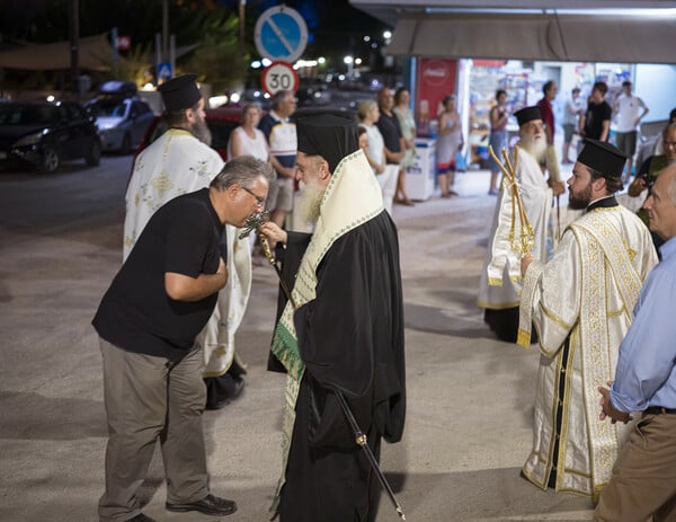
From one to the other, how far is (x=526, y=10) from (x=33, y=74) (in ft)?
104

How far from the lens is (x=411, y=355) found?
27.3 ft

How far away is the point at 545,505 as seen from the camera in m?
5.49

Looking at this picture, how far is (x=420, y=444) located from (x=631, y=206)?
5.02 metres

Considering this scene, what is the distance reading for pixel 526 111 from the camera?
8.52 meters

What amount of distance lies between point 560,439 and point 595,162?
1.48m

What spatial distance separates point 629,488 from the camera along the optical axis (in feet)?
13.2

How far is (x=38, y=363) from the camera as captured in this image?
7.89m

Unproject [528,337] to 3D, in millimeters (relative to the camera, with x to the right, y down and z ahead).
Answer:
(1038, 417, 5559)

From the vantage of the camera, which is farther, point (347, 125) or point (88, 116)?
point (88, 116)

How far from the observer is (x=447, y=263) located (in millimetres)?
12117

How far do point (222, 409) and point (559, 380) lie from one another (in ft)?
8.16

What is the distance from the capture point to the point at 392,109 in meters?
15.3

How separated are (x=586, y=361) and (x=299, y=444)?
1.62m

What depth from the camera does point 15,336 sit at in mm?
8578

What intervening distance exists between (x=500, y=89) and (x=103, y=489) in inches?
590

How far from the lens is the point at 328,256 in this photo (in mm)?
4449

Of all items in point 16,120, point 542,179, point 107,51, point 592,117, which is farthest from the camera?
point 107,51

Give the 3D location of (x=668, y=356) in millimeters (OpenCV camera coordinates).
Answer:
(1204, 349, 3721)

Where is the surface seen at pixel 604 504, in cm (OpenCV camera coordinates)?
(108, 98, 412)

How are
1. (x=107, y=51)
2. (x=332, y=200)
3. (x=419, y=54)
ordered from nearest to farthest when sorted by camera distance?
(x=332, y=200) < (x=419, y=54) < (x=107, y=51)

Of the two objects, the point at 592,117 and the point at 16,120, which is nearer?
the point at 592,117

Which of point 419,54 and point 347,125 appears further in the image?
point 419,54
